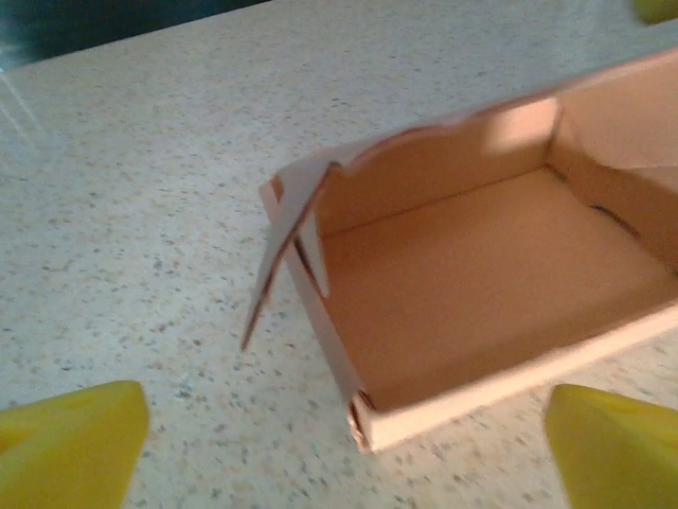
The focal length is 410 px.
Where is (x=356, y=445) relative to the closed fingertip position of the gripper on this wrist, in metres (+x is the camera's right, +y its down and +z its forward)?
(0.005, 0.029, 0.043)

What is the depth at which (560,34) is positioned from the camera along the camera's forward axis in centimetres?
33.5

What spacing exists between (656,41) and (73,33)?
51.7 cm

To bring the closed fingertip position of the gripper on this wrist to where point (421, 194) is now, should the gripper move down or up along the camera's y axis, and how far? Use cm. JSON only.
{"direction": "up", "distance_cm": 6.3}

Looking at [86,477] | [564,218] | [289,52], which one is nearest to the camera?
[86,477]

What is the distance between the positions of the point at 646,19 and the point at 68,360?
0.226 metres

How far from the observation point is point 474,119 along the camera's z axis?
18.0 cm

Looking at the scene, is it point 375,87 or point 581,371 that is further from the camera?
point 375,87

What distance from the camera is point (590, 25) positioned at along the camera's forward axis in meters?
0.341

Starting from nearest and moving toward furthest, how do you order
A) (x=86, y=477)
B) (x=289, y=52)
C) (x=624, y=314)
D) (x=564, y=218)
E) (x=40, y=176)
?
(x=86, y=477)
(x=624, y=314)
(x=564, y=218)
(x=40, y=176)
(x=289, y=52)

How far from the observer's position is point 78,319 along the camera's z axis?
0.601ft

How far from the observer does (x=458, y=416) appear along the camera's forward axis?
0.137m

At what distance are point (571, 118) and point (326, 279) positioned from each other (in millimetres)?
137

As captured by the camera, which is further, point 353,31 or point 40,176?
point 353,31

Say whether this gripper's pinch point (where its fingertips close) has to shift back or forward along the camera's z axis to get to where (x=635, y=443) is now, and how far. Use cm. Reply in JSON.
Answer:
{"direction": "back", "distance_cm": 2.7}

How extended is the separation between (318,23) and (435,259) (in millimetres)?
322

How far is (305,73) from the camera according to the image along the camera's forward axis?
1.080 feet

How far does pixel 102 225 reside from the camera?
8.91 inches

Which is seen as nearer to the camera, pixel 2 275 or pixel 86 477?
pixel 86 477

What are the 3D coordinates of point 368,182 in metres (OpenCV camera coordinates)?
(0.013, -0.032, 0.188)

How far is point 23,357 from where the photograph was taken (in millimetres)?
173

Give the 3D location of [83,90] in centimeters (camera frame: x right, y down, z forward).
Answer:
(-21.9, -14.0, 35.0)

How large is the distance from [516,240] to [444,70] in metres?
0.180

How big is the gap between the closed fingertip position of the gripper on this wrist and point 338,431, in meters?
0.054

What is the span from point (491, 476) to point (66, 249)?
22.3 cm

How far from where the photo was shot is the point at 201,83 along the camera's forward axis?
1.106ft

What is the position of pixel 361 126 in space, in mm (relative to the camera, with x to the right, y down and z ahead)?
(15, -82, 268)
